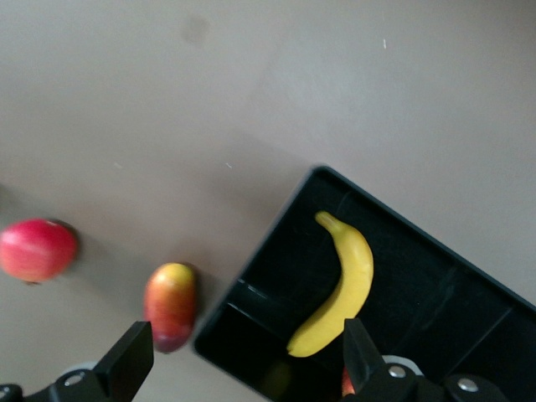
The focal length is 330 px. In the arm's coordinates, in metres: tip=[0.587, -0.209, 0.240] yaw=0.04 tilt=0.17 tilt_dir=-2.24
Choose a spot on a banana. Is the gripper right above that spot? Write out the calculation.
Banana: at (338, 289)
Where the gripper would land: (284, 210)
Offset right in the picture: about 0.068 m
Offset up in the picture: about -0.092 m
Picture right, in the arm's axes = (cos(yaw), sin(yaw)) = (cos(0.04), sin(0.04)) = (0.999, 0.040)
Picture up, in the arm's axes = (-sin(yaw), cos(yaw)) = (-0.040, 0.999)
Move = offset right * picture right + offset up * picture up = 0.068 * (0.999, 0.040) + (-0.092) * (-0.040, 0.999) = (0.072, -0.089) m
New position = tip + move = (0.587, -0.209) + (0.072, -0.089) = (0.659, -0.298) m
Length of the move = sqrt(0.072^2 + (-0.089)^2) = 0.114 m
Lined up (within 0.02 m)? 0.114 >= 0.02, so no
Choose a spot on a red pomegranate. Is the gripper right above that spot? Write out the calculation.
Red pomegranate: at (37, 249)
Where the gripper would land: (284, 210)
Offset right in the picture: about -0.295 m
Offset up in the picture: about -0.034 m
Picture right, in the arm's axes = (cos(yaw), sin(yaw)) = (cos(0.04), sin(0.04)) = (0.999, 0.040)
Picture up, in the arm's axes = (-sin(yaw), cos(yaw)) = (-0.040, 0.999)
Move = offset right * picture right + offset up * picture up = -0.295 * (0.999, 0.040) + (-0.034) * (-0.040, 0.999) = (-0.293, -0.046) m
New position = tip + move = (0.587, -0.209) + (-0.293, -0.046) = (0.294, -0.255) m
Length of the move = sqrt((-0.293)^2 + (-0.046)^2) = 0.297 m
Lined up (within 0.02 m)? 0.297 >= 0.02, so no
